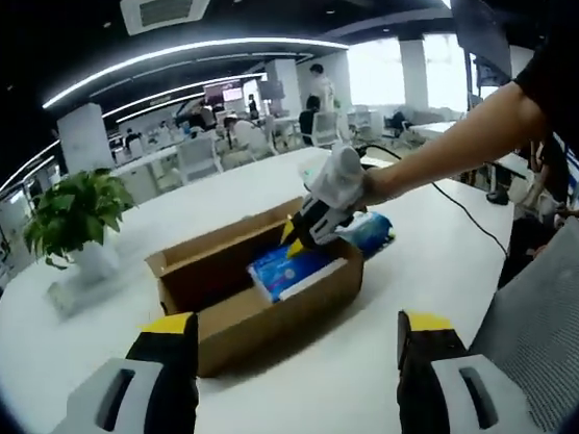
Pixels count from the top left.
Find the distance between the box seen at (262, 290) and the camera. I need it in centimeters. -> 34.8 cm
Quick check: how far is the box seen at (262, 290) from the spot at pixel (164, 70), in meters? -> 5.770 m
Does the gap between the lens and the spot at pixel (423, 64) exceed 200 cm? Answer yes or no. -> Yes
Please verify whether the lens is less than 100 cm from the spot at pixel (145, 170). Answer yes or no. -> No
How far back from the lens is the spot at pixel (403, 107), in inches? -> 161.1 in
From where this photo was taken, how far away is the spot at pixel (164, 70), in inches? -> 147.7 in
